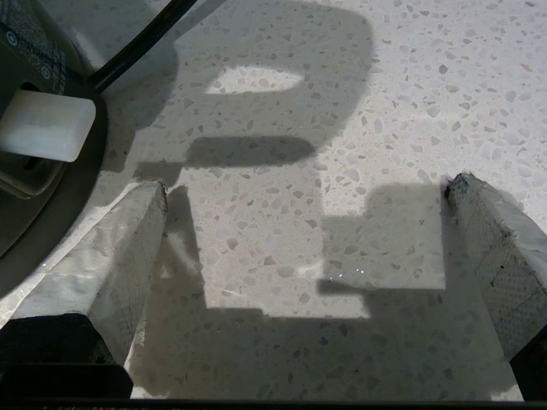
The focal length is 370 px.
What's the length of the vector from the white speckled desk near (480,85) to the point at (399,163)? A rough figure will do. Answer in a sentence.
The white speckled desk near (480,85) and the point at (399,163) sit about 50 mm from each other.
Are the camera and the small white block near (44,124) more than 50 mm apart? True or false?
true
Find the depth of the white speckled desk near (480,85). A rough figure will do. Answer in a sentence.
The camera's distance to the white speckled desk near (480,85) comes out to 150 mm.
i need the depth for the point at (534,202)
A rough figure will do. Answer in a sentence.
The point at (534,202) is at a depth of 129 mm.
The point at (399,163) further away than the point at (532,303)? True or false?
true
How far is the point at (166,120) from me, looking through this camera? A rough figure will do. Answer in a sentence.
Judging by eye, the point at (166,120) is 159 mm from the camera.
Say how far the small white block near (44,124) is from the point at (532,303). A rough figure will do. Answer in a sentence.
The small white block near (44,124) and the point at (532,303) are 128 mm apart.
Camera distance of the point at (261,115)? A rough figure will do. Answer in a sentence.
The camera sees the point at (261,115) at a depth of 155 mm.
